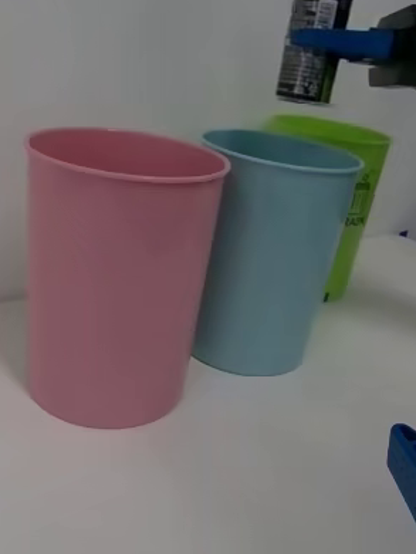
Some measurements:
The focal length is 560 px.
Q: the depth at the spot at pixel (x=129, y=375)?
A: about 16.7 inches
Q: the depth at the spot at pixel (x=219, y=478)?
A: about 16.3 inches
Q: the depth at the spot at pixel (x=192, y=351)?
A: about 21.7 inches
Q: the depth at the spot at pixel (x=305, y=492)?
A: about 16.4 inches
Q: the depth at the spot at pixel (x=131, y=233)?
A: about 14.6 inches
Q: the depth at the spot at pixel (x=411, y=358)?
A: about 24.8 inches
